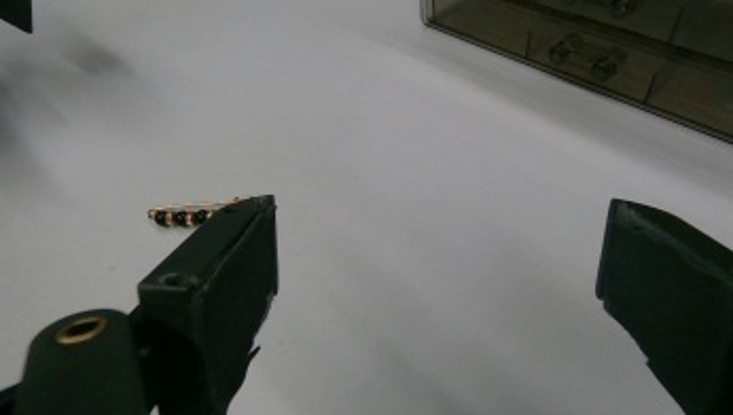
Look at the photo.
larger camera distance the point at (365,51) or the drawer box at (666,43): point at (365,51)
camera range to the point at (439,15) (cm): 29.5
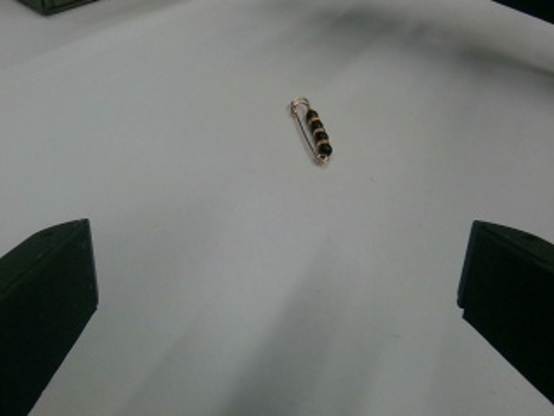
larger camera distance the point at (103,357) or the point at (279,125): point at (279,125)
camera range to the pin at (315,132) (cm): 22.0
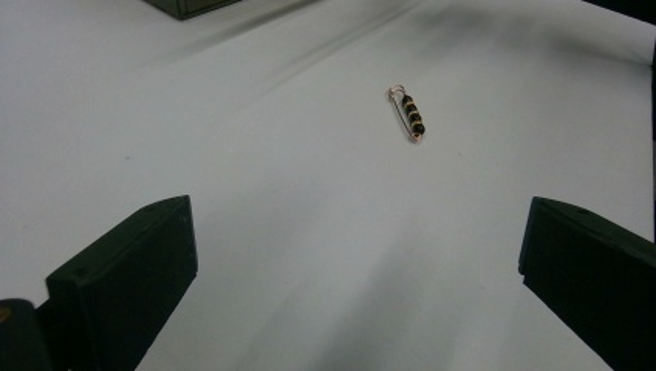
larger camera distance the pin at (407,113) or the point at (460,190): pin at (407,113)
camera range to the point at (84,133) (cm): 18.3
